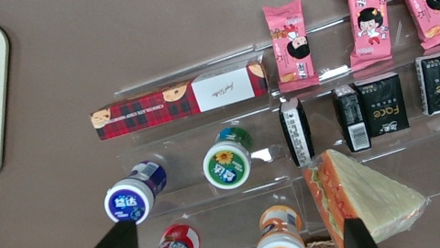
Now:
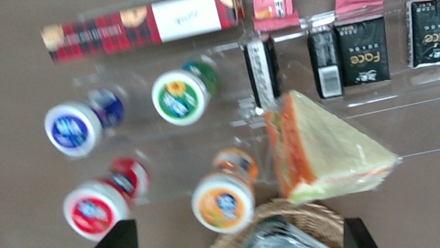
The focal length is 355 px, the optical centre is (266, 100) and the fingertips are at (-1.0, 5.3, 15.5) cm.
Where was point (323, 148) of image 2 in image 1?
[366, 201]
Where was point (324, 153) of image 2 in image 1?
[369, 206]
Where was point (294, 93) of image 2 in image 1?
[330, 151]
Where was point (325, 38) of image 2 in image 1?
[351, 99]
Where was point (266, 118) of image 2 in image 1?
[306, 175]
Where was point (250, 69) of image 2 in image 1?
[287, 132]
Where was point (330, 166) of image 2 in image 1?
[377, 218]
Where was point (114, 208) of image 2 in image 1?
out of view
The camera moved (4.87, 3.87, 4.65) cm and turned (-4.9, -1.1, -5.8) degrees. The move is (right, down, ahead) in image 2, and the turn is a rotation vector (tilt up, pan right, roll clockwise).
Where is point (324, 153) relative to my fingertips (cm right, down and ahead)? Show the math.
Same point in image 1: (369, 206)
Lens distortion: small
With the camera's turn undone = (369, 206) rotated by (4.9, 1.1, 5.8) degrees = (364, 184)
Shift in x = 364 - 324 = 40 px
Pixels from centre = 364 - 266 = 98 px
Depth = (focal length * move right - pixels from centre * move ahead) / shift = (355 * 4.87 - 98 * 4.65) / 40 = (1728.85 - 455.7) / 40 = 1273.15 / 40 = 31.8 cm
Right of the camera = (x - centre x) * depth / focal length = (324 - 266) * 31.8 / 355 = 5.2 cm
Down from the camera = (y - centre y) * depth / focal length = (153 - 100) * 31.8 / 355 = 4.7 cm
From the fingertips = (right, down, depth) - fingertips = (5.2, 4.7, 31.8) - (-1.0, 5.3, 15.5) = (6.2, -0.6, 16.3) cm
Between the fingers? no
